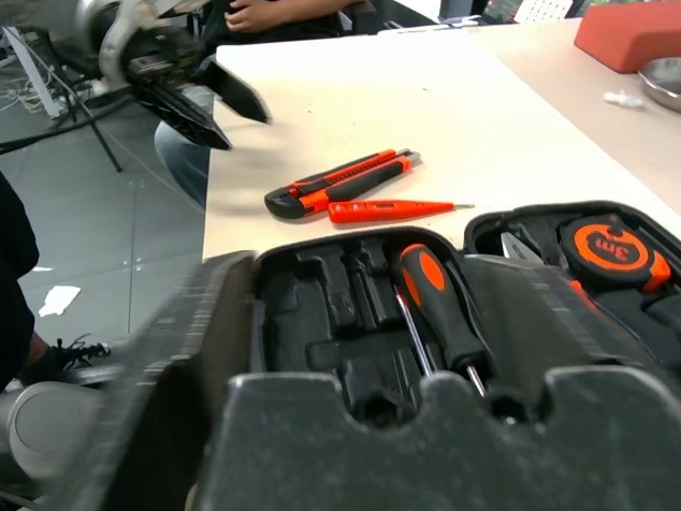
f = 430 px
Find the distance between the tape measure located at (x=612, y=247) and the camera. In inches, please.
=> 10.9 inches
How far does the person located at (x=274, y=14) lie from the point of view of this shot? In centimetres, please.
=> 92.2 centimetres
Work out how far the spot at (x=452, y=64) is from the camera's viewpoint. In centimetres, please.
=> 57.7 centimetres
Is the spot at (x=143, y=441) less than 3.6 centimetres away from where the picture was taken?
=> no
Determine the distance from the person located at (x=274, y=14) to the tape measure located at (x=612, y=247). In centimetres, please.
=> 88.9 centimetres
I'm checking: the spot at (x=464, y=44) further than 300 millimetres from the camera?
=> yes
